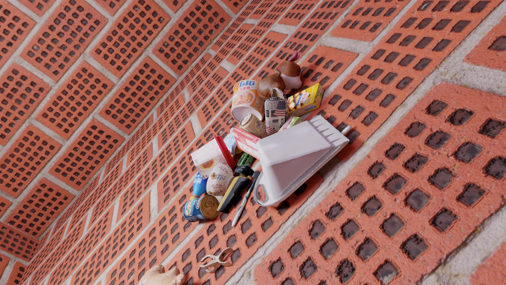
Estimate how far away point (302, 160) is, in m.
0.904
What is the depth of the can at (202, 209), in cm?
118.1
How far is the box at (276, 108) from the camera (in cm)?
112.0
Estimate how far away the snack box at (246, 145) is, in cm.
115.5
